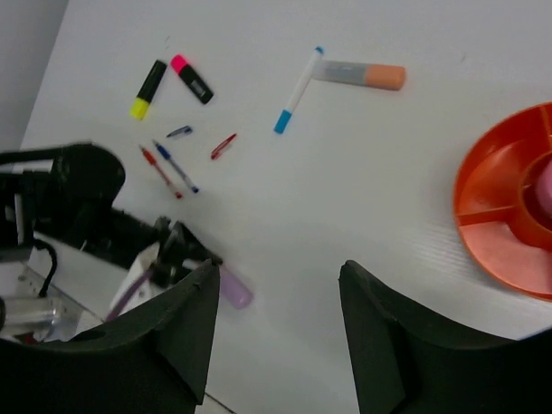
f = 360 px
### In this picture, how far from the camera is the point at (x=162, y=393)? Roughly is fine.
8 cm.

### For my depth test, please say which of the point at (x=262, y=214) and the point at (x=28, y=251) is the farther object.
The point at (x=262, y=214).

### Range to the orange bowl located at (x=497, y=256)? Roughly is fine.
31 cm.

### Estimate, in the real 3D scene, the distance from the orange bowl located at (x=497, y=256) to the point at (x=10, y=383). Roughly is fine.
36 cm.

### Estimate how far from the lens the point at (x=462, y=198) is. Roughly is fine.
33 cm.

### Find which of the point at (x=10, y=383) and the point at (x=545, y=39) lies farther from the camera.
The point at (x=545, y=39).

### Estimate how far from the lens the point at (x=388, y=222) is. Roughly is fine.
39 cm.

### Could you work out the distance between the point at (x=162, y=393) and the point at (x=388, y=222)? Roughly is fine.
35 cm.

